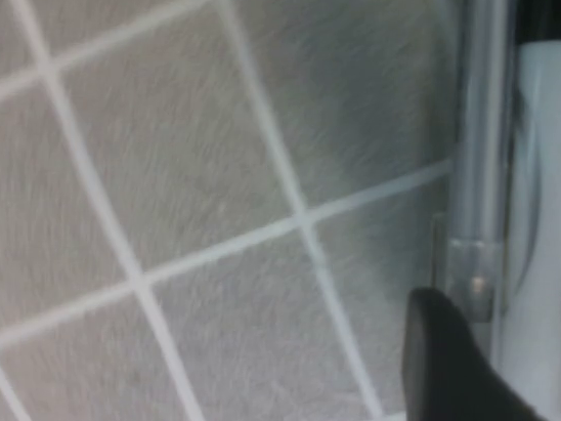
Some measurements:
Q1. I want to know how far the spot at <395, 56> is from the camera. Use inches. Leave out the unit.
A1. 4.8

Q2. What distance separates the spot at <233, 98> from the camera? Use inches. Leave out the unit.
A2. 5.0

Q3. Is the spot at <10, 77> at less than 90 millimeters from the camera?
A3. No.

